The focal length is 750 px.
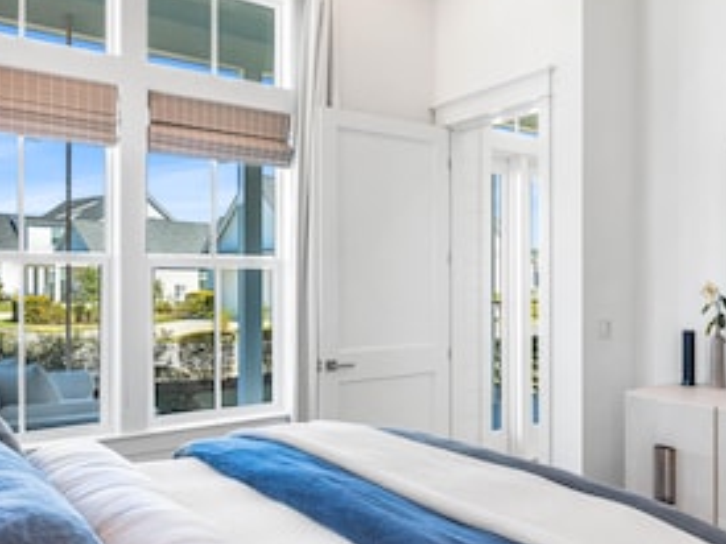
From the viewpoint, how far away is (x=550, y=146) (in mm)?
3441

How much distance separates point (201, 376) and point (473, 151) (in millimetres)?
2041

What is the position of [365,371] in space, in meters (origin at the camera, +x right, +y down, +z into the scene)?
(0.04, 0.49, 3.80)

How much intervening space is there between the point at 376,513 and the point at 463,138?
10.8 ft

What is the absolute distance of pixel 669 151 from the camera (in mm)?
3294

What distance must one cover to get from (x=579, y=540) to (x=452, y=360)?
2890 mm

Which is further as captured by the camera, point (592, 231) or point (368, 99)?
point (368, 99)

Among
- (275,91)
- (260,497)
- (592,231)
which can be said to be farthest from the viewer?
(275,91)

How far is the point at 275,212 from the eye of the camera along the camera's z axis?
13.0ft

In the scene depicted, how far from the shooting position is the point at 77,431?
3.53m

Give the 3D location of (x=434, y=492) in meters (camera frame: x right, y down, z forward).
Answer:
(0.15, 0.44, 1.49)

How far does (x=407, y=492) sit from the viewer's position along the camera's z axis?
152 cm

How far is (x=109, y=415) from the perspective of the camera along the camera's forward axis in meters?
3.57

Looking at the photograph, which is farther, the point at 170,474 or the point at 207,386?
the point at 207,386

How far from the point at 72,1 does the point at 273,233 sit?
52.3 inches

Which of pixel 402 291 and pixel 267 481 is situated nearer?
pixel 267 481

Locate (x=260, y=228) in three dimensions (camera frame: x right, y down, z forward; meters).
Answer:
(-0.48, -0.22, 3.96)

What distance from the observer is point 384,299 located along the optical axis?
12.7ft

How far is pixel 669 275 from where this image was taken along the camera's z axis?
3.28 metres

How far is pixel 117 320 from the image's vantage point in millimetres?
3567

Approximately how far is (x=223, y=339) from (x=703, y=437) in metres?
2.30

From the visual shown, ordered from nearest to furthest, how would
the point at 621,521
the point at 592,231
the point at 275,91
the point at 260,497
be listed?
the point at 621,521
the point at 260,497
the point at 592,231
the point at 275,91

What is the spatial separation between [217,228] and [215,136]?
44cm
